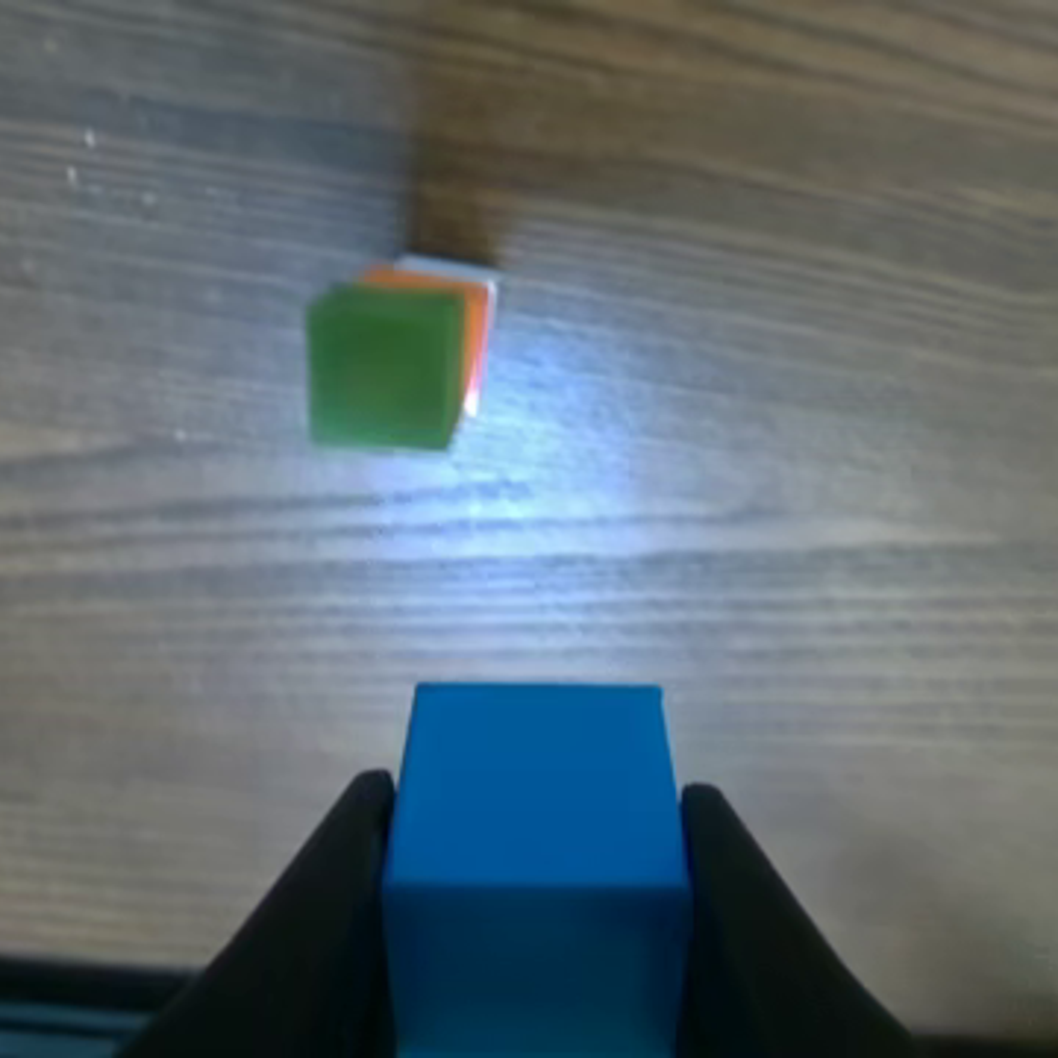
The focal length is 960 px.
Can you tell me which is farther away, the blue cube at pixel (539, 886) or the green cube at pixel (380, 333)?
The green cube.

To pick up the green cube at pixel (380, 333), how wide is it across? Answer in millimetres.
About 27 millimeters, judging by the image.

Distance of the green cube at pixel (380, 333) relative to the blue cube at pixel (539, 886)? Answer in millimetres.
My estimate is 115 millimeters.

